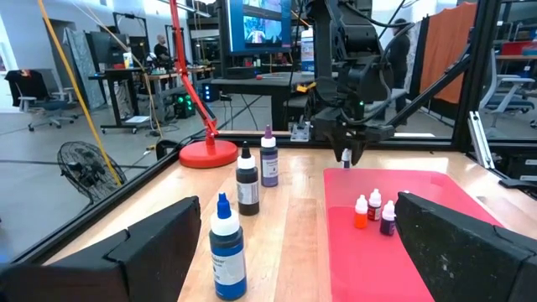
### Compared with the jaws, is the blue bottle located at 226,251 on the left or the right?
left

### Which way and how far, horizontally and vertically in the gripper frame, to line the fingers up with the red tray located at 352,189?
0.147m to the right, 0.188m down

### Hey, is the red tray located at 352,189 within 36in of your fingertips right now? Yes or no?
yes

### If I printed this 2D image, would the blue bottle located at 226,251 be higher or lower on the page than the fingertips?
lower

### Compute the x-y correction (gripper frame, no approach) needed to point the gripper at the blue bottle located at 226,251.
0.054m to the left, 0.128m down

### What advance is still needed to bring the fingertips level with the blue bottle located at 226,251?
0.124m

